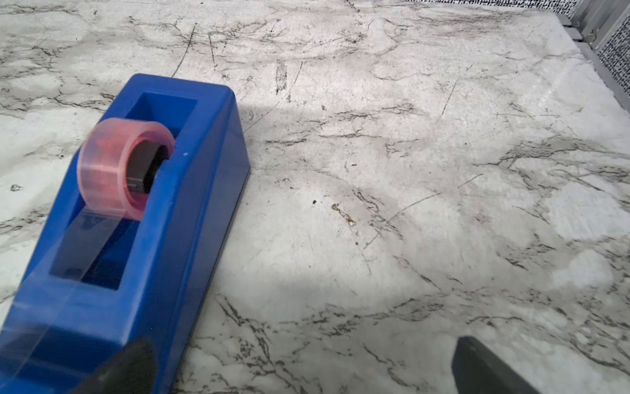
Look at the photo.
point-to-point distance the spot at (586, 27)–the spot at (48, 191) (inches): 19.9
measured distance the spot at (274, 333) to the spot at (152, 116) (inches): 4.8
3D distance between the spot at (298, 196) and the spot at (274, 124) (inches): 2.7
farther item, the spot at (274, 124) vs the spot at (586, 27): spot at (586, 27)
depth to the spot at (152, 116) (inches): 6.4
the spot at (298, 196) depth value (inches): 7.8
